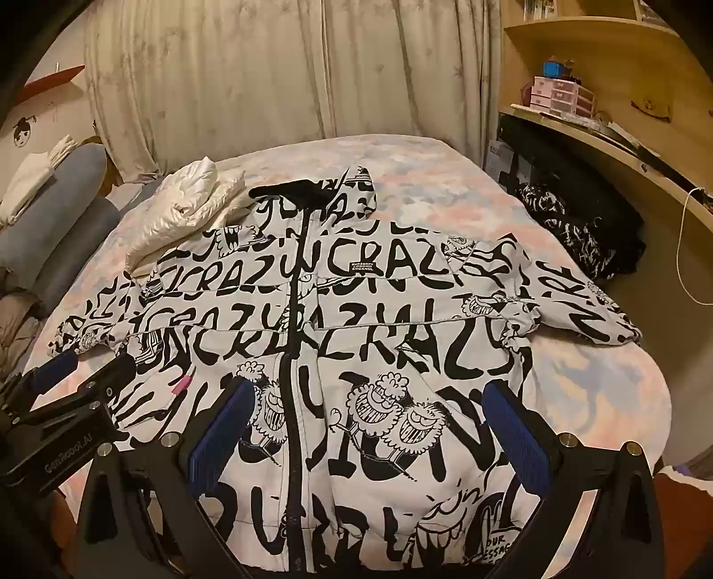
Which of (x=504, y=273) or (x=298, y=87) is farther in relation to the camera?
(x=298, y=87)

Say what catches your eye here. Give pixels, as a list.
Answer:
- wooden desk (643,169)
- black patterned garment (579,231)

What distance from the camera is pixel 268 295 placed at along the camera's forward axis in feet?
1.450

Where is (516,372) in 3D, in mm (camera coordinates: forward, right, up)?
(328, 204, -99)

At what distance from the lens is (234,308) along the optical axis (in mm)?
427

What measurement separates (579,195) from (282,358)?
137.2cm

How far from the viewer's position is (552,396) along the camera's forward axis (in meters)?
0.305

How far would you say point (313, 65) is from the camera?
1086mm

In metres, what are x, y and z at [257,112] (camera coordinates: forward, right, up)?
(1.280, -0.655, 1.120)

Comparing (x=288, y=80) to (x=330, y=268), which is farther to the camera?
(x=288, y=80)

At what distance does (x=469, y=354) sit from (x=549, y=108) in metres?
1.569

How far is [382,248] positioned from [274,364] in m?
0.283

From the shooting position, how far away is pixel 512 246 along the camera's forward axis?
487 millimetres

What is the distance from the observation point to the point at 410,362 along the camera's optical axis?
0.351 metres

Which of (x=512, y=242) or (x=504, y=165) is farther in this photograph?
(x=504, y=165)

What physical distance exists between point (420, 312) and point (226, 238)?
0.439m

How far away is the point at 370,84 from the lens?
120.5 centimetres

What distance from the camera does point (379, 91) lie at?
124.2cm
